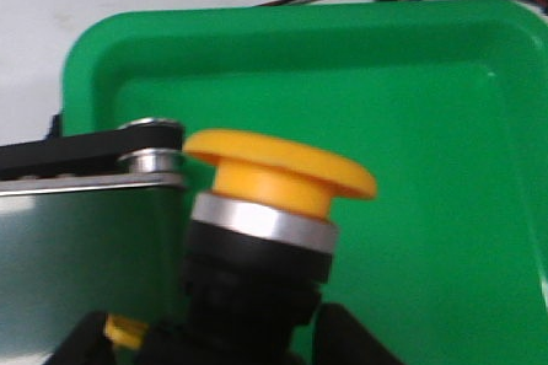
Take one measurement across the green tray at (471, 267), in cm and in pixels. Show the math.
True size ≈ 17.9 cm
Opposite edges: (332, 277), (519, 6)
Size in pixels = √((519 − 332)² + (277 − 6)²) = 329 px
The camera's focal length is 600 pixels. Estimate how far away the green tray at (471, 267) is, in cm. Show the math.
Distance from the camera = focal length × true size ÷ size in pixels = 600 × 17.9 ÷ 329 = 32.6 cm
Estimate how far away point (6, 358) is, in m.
0.203
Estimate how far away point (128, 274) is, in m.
0.217
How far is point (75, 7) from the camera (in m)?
0.320
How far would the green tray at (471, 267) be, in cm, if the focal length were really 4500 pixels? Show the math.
Distance from the camera = focal length × true size ÷ size in pixels = 4500 × 17.9 ÷ 329 = 244.8 cm
